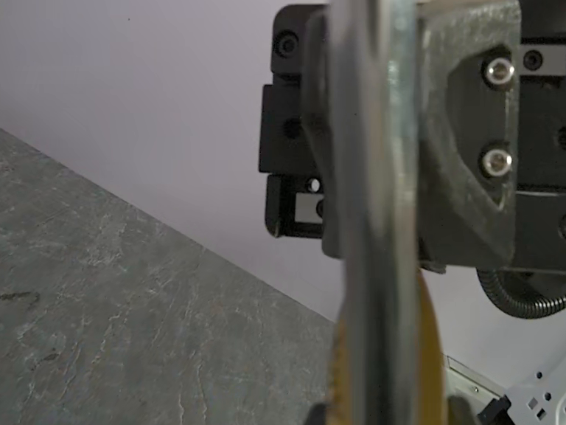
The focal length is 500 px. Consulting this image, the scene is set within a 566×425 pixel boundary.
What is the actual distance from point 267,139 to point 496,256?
0.076m

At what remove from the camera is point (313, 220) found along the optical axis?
160 mm

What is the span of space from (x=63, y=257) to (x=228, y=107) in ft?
0.889

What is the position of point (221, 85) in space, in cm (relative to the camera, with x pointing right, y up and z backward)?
(-7.9, 16.9, -70.8)

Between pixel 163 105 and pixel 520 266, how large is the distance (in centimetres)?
66.6

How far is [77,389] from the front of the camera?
46.4 cm

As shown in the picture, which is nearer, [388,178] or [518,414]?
[388,178]

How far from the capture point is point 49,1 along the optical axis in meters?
0.711

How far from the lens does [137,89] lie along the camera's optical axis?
0.729 m

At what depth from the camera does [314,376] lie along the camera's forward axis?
0.601 meters

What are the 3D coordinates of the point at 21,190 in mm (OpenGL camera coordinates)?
(-285, 29, -631)

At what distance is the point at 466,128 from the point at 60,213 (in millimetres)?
595

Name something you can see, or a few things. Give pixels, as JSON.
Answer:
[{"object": "steel shackle", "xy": [370, 96]}]

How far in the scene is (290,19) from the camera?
0.468ft

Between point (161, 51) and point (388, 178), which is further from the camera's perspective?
point (161, 51)

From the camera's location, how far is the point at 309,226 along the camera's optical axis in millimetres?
161

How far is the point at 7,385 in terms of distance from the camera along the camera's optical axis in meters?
0.441

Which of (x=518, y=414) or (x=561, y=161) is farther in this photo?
(x=518, y=414)
